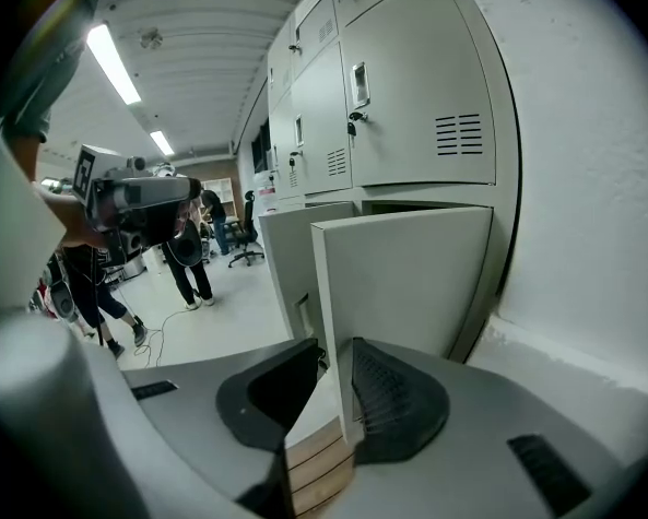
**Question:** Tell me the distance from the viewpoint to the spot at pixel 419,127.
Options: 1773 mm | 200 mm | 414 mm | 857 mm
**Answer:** 200 mm

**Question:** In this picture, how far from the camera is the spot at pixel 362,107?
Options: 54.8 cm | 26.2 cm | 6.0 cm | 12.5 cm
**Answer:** 26.2 cm

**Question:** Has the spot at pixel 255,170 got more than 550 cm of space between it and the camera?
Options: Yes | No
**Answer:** No

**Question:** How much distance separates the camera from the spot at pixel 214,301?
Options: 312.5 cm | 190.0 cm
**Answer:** 190.0 cm

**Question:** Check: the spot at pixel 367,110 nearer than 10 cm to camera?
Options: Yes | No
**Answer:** No

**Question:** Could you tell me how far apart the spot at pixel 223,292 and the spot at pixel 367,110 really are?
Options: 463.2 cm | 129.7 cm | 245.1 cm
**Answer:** 245.1 cm

